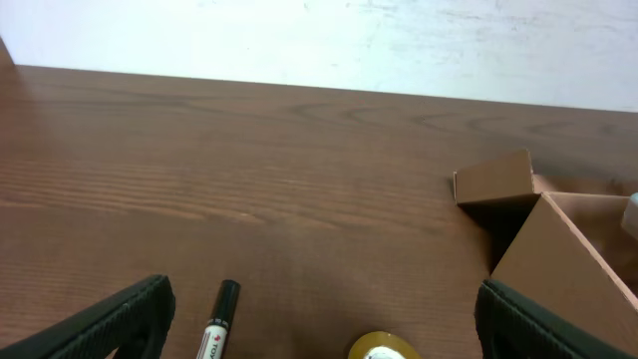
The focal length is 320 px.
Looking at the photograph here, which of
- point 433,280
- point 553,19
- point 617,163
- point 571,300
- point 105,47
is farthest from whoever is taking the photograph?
point 105,47

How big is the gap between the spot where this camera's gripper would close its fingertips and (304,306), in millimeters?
177

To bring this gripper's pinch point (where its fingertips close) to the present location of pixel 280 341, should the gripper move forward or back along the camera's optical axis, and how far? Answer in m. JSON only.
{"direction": "forward", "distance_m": 0.140}

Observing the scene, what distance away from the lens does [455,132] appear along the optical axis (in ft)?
1.63

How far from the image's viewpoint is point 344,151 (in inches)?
17.18

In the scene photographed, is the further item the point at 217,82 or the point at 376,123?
the point at 217,82

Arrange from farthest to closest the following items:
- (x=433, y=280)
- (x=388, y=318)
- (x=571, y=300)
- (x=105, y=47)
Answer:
(x=105, y=47)
(x=433, y=280)
(x=388, y=318)
(x=571, y=300)

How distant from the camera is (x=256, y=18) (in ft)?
1.68

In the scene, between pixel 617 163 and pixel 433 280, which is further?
pixel 617 163

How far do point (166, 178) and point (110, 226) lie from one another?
0.08m

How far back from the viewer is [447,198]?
374 mm

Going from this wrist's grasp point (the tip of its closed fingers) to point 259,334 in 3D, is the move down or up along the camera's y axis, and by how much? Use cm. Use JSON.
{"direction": "down", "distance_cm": 8.0}

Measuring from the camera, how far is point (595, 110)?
1.974 feet

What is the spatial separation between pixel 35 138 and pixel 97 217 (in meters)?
0.20

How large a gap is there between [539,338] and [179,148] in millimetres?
423

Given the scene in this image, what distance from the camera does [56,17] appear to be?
51.4 centimetres

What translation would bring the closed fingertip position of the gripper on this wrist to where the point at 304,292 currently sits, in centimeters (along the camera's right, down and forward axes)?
(-1.3, 5.9, 17.3)

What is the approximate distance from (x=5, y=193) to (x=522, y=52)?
732 millimetres

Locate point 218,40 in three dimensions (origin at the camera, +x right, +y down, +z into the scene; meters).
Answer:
(-0.170, -0.232, 0.533)

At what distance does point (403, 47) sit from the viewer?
535mm

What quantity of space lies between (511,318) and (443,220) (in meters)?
0.28

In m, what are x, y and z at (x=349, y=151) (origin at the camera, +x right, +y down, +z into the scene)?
(0.037, -0.039, 0.437)

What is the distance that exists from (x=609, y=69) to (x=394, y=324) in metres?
0.61

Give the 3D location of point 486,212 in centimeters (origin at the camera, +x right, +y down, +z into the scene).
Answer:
(18.5, 3.6, 36.0)

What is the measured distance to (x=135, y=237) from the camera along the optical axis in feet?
0.98

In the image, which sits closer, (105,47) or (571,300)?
(571,300)

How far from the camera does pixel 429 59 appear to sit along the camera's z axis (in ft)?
1.79
